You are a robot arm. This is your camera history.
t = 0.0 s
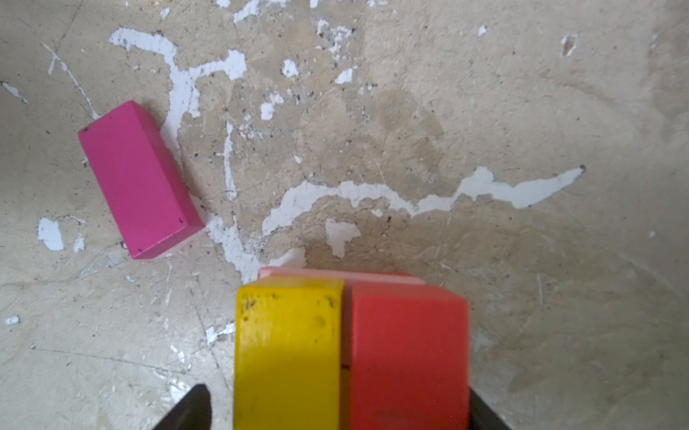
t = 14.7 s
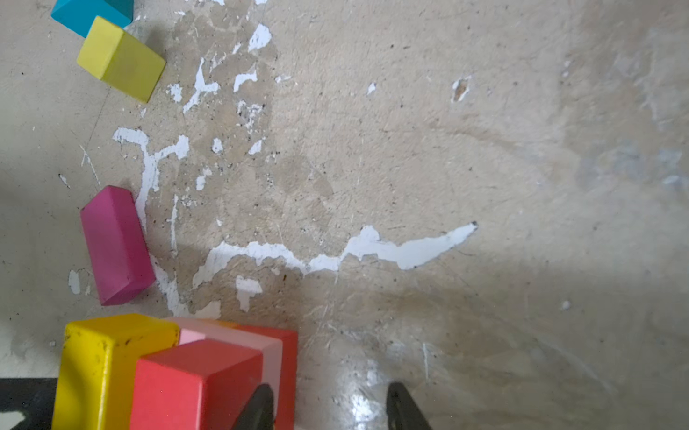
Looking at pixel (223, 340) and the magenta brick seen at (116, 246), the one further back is the magenta brick seen at (116, 246).
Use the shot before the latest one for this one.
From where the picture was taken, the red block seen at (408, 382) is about 78 millimeters away.
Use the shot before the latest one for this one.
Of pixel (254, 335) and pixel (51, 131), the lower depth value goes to pixel (254, 335).
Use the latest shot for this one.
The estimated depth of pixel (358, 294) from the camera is 135 millimeters.
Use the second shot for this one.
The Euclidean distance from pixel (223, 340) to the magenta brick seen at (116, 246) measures 101 millimeters.
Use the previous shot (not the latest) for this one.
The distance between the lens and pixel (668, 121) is 145 millimeters.
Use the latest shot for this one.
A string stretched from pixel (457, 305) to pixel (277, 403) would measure 80 millimeters.
